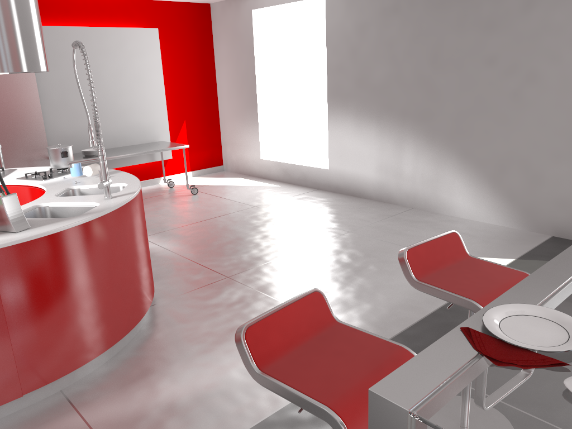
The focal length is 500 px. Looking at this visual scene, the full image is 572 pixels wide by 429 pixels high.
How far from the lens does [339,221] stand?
5300 millimetres

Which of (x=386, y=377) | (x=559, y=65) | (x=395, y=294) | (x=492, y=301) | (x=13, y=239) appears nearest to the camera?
(x=386, y=377)

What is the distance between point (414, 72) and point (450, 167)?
42.4 inches

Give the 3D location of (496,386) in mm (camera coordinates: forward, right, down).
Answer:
(933, 396, 324)

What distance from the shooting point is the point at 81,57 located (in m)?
6.17

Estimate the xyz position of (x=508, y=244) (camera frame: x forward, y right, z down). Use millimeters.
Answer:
(4413, 1978, 271)

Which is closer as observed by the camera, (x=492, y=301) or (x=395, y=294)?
(x=492, y=301)

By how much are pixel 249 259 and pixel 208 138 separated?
4088 mm

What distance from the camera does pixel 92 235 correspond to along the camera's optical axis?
8.74ft

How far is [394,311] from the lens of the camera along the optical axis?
10.9 ft

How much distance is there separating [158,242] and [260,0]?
380 centimetres

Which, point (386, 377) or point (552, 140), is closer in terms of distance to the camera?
point (386, 377)

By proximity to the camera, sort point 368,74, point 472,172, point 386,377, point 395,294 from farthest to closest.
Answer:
point 368,74, point 472,172, point 395,294, point 386,377

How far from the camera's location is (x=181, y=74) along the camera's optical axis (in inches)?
294

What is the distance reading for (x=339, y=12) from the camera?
5.81m

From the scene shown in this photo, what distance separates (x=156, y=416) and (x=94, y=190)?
1.70 meters

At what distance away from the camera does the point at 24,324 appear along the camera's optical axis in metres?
2.40

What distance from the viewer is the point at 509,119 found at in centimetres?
464

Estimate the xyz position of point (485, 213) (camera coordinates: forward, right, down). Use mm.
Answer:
(5023, 2019, -14)

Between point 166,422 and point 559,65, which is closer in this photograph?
point 166,422

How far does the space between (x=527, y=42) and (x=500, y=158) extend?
3.47 ft

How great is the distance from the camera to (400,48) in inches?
210

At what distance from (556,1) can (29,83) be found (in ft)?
18.0
